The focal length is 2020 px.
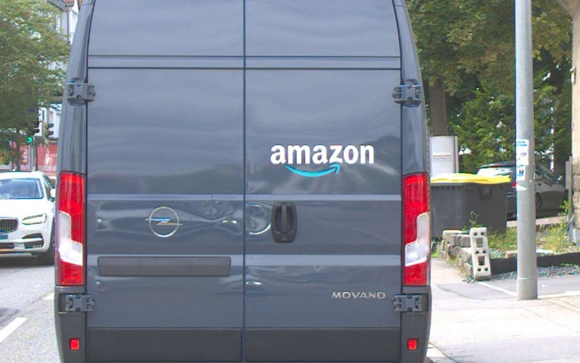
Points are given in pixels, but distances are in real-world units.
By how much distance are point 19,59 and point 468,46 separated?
27.2m

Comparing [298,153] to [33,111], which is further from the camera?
[33,111]

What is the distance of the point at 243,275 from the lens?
34.2 feet

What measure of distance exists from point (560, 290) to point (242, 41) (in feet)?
45.1

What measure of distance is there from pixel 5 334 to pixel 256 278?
832cm

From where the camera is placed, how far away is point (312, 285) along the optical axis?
34.2 feet

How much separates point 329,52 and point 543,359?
521 cm

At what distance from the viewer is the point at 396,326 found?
10485 mm

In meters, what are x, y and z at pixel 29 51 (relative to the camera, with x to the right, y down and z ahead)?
(-8.32, -4.12, 64.38)

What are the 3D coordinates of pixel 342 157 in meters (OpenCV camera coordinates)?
(0.27, -0.12, 10.46)

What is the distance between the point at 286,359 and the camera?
34.4 ft

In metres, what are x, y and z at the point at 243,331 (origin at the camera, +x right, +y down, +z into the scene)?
(-0.24, 0.77, 10.42)

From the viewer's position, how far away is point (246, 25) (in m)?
10.5

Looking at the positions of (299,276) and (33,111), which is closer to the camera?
(299,276)

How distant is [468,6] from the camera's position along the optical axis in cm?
3775

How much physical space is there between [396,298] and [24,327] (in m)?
9.11

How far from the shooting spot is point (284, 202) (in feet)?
34.3

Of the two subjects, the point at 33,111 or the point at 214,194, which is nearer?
the point at 214,194

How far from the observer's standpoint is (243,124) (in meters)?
10.4

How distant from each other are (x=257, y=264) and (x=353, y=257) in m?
0.50

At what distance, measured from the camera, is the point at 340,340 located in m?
10.5
